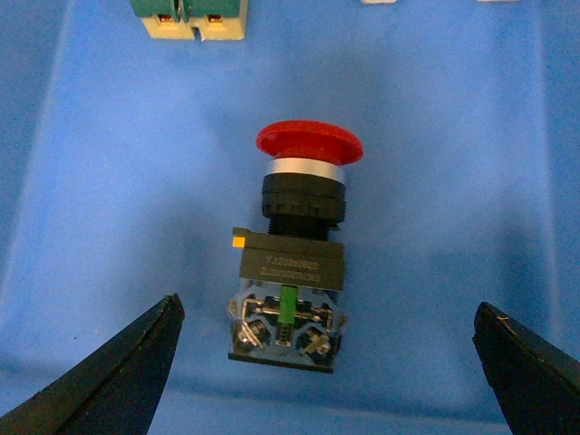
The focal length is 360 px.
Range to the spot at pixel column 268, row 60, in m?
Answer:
The camera is 0.159 m from the spot at pixel column 268, row 60.
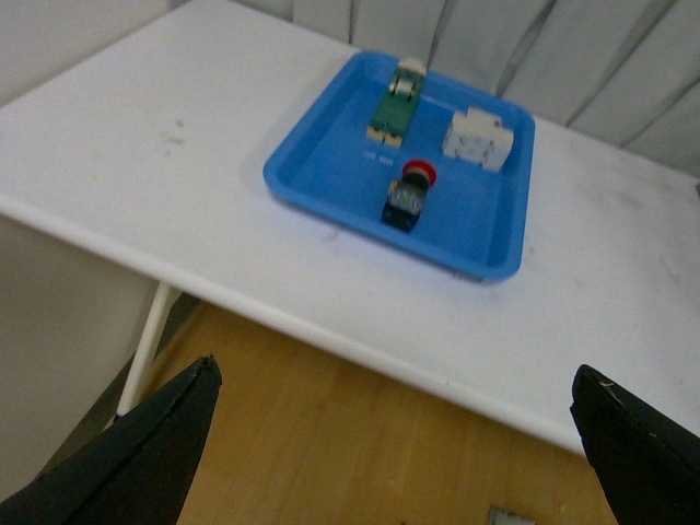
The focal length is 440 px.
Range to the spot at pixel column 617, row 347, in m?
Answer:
The camera is 0.420 m from the spot at pixel column 617, row 347.
